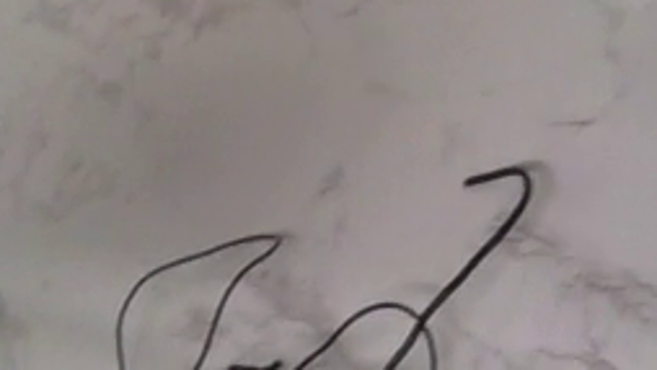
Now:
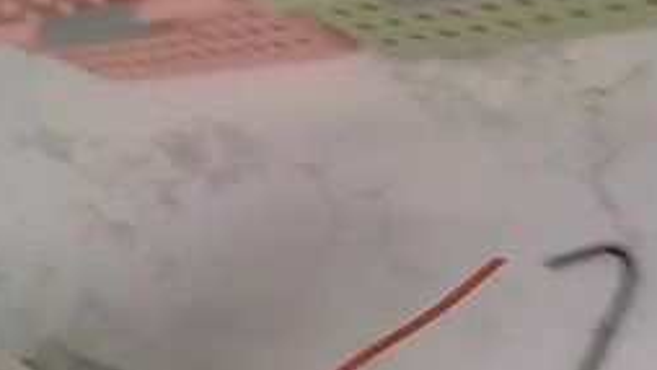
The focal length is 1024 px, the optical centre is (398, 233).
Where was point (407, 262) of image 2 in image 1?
[378, 79]
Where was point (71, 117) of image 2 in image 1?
out of view
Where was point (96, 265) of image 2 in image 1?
[85, 127]
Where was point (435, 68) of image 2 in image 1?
out of view
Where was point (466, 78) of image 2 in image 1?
out of view
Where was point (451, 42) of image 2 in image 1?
out of view
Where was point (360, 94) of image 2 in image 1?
out of view
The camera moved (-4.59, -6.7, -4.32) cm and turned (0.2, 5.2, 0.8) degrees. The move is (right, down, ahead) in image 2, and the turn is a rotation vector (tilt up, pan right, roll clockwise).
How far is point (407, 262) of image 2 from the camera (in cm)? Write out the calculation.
In image 1: (378, 79)
Lens distortion: small
Corrected for the turn = (378, 79) rotated by (-0.2, -5.2, -0.8) degrees = (283, 83)
Shift in y = 83 - 262 = -179 px
Pixels from centre = 83 - 233 = -150 px
Depth = (focal length · move down - pixels from centre · move ahead) / shift = (1024 · (-6.7) - (-150) · (-4.32)) / (-179) = (-6860.8 - 648) / (-179) = -7508.8 / (-179) = 41.9 cm
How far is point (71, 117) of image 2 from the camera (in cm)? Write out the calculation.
In image 1: out of view, so can't triangulate
Depth by eye ≈ 60.7 cm
